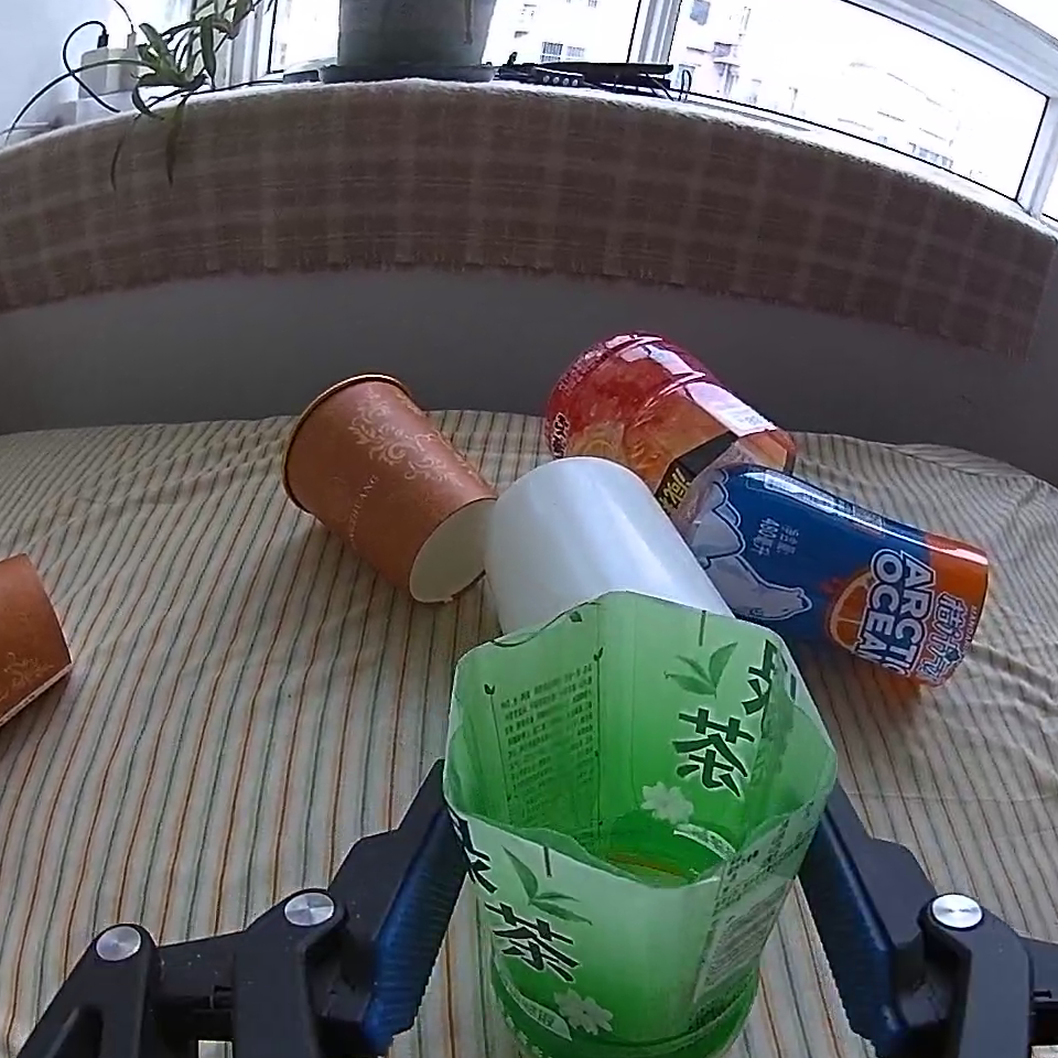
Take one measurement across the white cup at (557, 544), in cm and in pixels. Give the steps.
Physical size ≈ 6.9 cm
Edge pixels: (484, 550), (679, 535)
Size in the image = √((679 − 484)² + (550 − 535)²) = 196 px
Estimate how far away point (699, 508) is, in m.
0.26
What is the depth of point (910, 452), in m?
0.44
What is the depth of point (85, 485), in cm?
27.8
